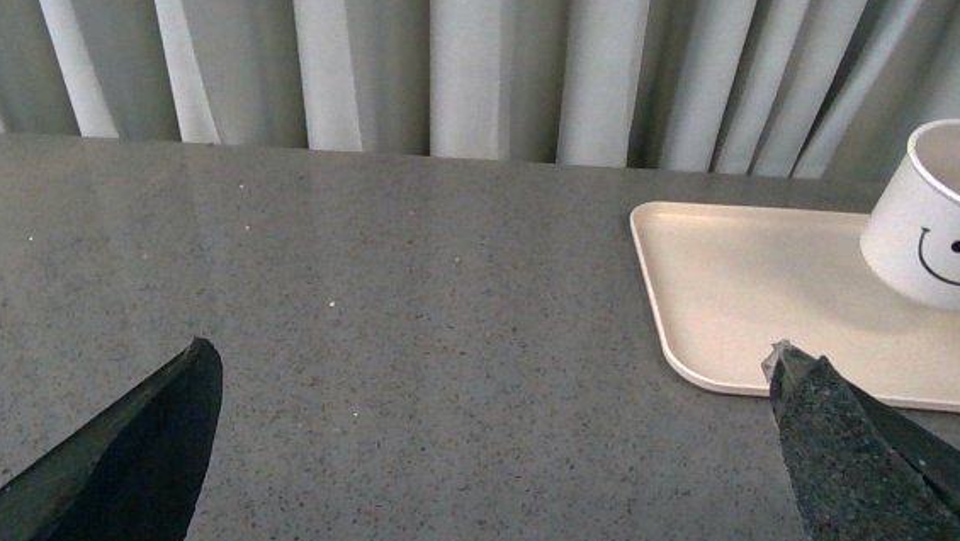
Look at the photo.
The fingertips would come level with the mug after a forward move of 25.5 cm.
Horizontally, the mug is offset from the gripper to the right.
